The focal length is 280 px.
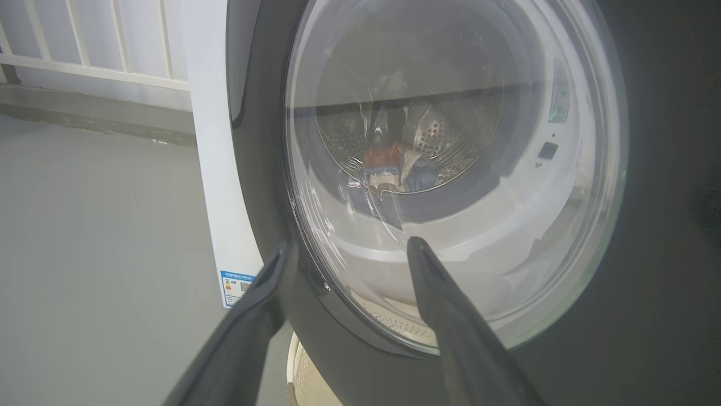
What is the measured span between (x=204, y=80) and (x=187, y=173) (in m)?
0.738

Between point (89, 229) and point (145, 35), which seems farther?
point (145, 35)

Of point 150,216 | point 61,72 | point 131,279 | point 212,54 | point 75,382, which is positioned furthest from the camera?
point 61,72

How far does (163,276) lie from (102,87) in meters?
0.948

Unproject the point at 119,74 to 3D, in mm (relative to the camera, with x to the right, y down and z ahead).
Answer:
(-882, -454, 961)

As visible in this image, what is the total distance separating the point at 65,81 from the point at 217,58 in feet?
4.173

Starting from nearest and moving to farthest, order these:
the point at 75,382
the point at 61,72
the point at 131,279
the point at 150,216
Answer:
the point at 75,382 → the point at 131,279 → the point at 150,216 → the point at 61,72

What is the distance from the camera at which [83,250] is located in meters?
0.629

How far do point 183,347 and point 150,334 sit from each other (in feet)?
0.238

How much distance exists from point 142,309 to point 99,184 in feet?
1.702

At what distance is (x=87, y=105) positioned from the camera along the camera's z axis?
3.356 ft

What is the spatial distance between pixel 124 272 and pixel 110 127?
2.423 ft

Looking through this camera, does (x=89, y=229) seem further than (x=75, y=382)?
Yes

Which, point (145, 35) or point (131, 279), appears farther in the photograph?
point (145, 35)

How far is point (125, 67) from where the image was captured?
3.114ft

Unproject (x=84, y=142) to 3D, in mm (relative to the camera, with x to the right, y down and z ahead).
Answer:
(-1022, -207, 970)

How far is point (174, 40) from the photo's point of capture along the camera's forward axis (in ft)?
2.908

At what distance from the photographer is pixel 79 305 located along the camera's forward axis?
1.707 ft

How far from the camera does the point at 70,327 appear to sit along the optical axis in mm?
483

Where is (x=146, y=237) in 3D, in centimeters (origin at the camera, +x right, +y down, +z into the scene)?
(-55.6, 10.3, 70.1)

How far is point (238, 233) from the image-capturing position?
0.447m

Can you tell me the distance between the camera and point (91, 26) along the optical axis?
863 millimetres

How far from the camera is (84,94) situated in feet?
3.461
